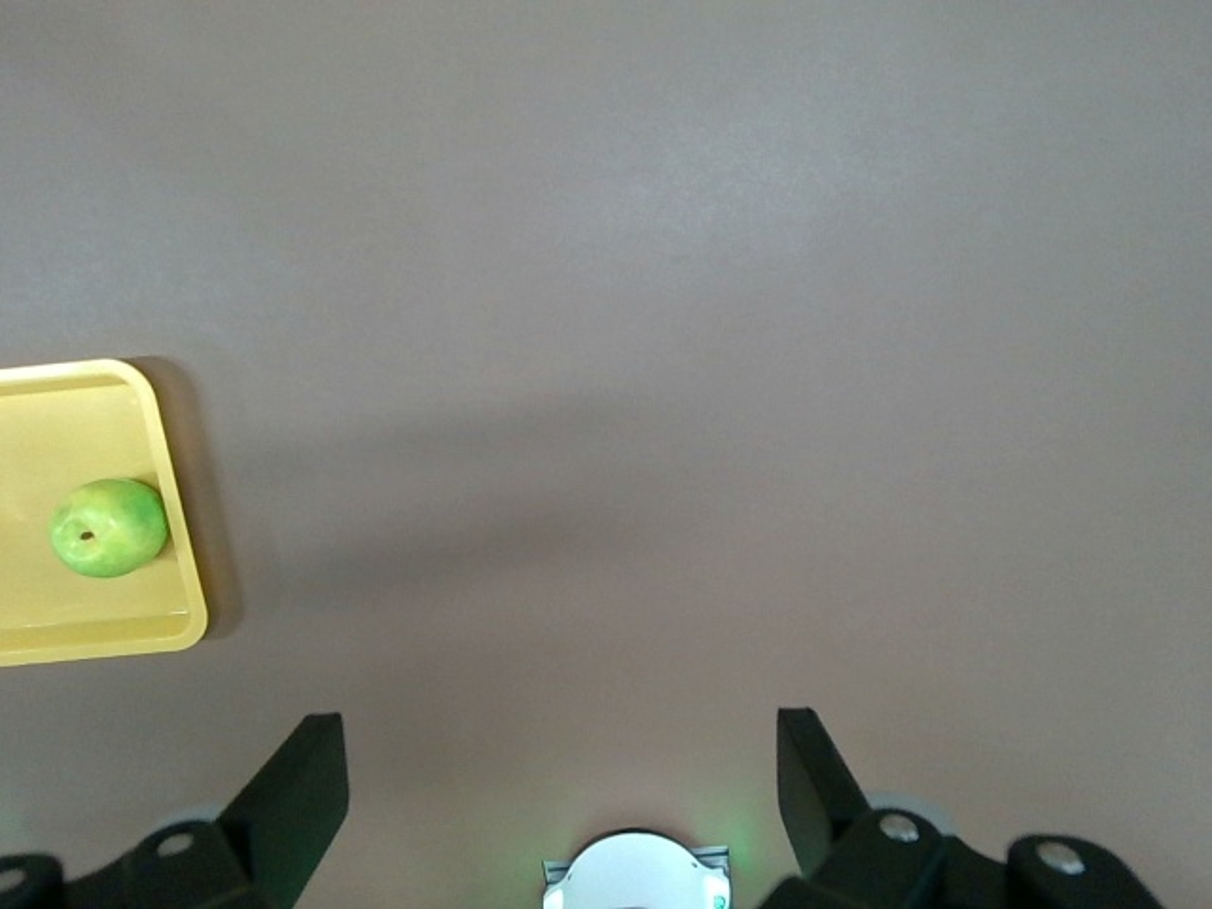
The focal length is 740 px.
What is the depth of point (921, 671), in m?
0.68
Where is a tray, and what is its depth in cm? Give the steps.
Pixel: (78, 421)
Edges: (79, 361), (105, 656)
Apparent size = sqrt((105 - 79)^2 + (656 - 361)^2) = 296 px
True size: about 26.7 cm
Depth = focal length * true size / apparent size = 740 * 26.7 / 296 = 66.8 cm
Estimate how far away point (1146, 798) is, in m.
0.70
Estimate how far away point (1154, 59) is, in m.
0.55
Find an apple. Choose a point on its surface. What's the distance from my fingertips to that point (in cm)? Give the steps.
Where the fingertips would meet: at (562, 724), depth: about 16.4 cm
Apple: at (110, 525), depth: about 59.1 cm
Forward = object depth - fingertip depth = 59.1 - 16.4 = 42.7 cm
Right of the fingertips: about -39.6 cm
Down from the fingertips: about -0.4 cm
Straight-line distance = sqrt(forward^2 + right^2 + down^2) = sqrt(42.7^2 + (-39.6)^2 + (-0.4)^2) = 58.2 cm
